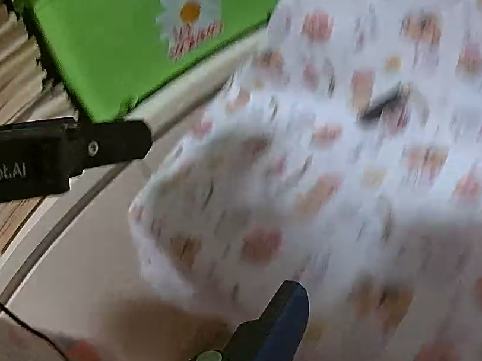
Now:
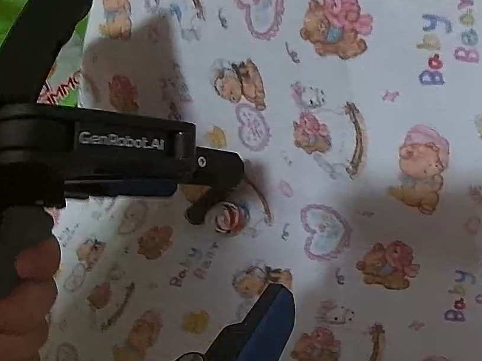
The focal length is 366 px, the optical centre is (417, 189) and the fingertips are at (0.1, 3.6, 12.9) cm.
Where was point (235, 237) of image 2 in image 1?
[398, 131]
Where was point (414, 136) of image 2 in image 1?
out of view
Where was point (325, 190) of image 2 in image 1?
[472, 99]
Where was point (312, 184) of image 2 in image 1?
[463, 95]
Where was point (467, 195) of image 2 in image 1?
out of view
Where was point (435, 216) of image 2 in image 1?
out of view
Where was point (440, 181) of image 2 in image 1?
out of view
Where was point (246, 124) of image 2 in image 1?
[421, 55]
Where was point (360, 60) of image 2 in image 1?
out of view
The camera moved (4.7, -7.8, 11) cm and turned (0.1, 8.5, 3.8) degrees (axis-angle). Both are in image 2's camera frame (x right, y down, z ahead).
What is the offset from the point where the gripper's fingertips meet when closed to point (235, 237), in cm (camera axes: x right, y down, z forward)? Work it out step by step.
Match in image 1: (398, 131)
Lens distortion: too large to triangulate
Depth by eye ~ 20.8 cm
Right of the camera ~ -11.4 cm
Down from the camera ~ 3.0 cm
Offset = (right, down, depth) - fingertips = (-11.4, 3.0, 20.8) - (0.1, 3.6, 12.9) = (-11.5, -0.6, 7.9) cm
Between the fingers? no
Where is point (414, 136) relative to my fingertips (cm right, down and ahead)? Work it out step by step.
Match in image 1: out of view, so can't triangulate
Depth by eye ~ 16.2 cm
Right of the camera = (x - centre x) * depth / focal length = (414 - 417) * 16.2 / 366 = -0.1 cm
Down from the camera = (y - centre y) * depth / focal length = (136 - 189) * 16.2 / 366 = -2.3 cm
Offset = (right, down, depth) - fingertips = (-0.1, -2.3, 16.2) - (0.1, 3.6, 12.9) = (-0.2, -5.9, 3.3) cm
Between the fingers? no
